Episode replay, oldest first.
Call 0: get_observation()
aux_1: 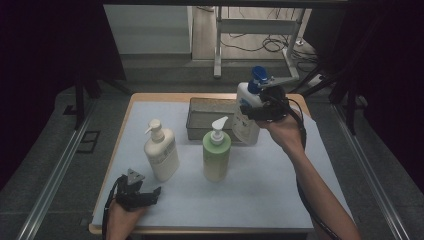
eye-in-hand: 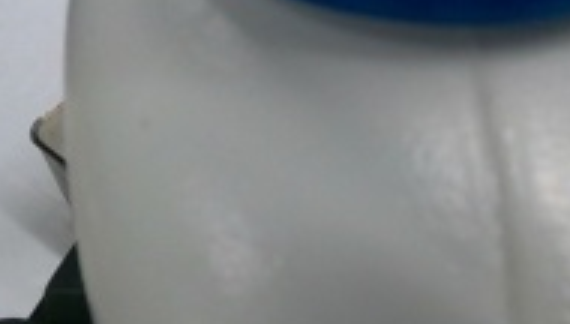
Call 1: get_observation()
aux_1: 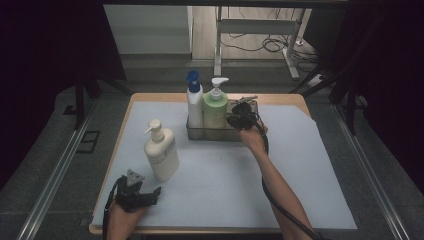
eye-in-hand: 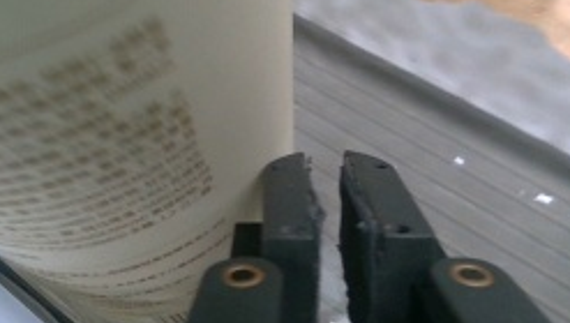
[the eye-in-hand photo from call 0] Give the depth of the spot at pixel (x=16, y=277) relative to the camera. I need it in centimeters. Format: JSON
{"result_cm": 35.5}
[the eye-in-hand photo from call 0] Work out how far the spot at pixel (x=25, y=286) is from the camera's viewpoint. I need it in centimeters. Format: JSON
{"result_cm": 35.2}
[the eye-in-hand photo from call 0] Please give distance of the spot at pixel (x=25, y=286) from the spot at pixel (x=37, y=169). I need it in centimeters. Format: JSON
{"result_cm": 8.0}
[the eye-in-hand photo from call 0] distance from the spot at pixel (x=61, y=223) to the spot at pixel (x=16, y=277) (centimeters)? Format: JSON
{"result_cm": 4.0}
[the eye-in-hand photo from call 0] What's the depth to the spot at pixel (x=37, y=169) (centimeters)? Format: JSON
{"result_cm": 39.9}
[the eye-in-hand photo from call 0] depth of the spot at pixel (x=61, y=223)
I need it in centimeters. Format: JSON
{"result_cm": 37.7}
